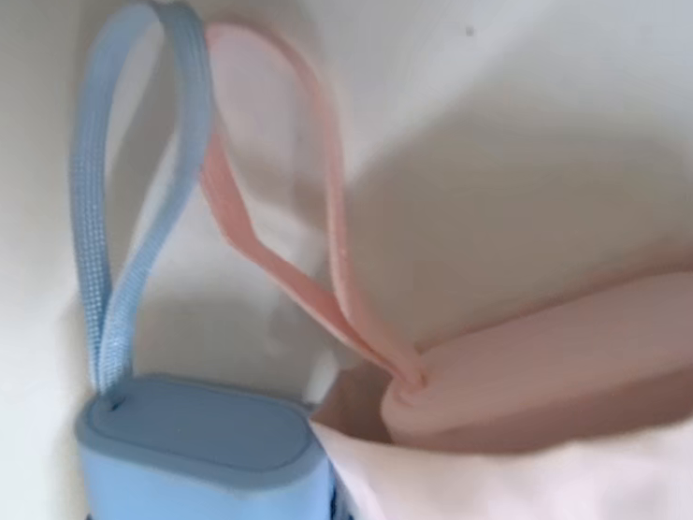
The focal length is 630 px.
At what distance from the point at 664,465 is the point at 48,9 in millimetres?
113

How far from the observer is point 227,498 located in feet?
0.342

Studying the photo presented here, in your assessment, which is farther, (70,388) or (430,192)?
(70,388)

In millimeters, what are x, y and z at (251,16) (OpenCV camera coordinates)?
(-16, -36, 105)

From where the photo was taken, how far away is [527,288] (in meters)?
0.116

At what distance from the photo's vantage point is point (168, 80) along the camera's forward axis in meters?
0.110

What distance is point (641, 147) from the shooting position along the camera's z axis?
0.348ft

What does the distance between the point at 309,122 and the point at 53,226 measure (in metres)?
0.058

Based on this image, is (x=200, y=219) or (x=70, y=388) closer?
(x=200, y=219)

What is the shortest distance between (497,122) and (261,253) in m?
0.044

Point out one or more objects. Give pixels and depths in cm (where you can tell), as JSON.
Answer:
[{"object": "blue umbrella", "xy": [210, 481], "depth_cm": 10.5}, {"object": "pink umbrella", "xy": [570, 364]}]

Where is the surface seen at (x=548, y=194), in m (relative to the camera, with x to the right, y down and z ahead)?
(0.030, -0.009, 0.110)

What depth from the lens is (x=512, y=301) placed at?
0.387ft

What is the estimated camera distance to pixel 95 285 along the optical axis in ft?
0.399

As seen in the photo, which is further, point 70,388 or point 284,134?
point 70,388

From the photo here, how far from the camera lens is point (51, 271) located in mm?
129

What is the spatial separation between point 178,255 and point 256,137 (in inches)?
1.12

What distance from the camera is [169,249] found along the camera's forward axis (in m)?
0.123
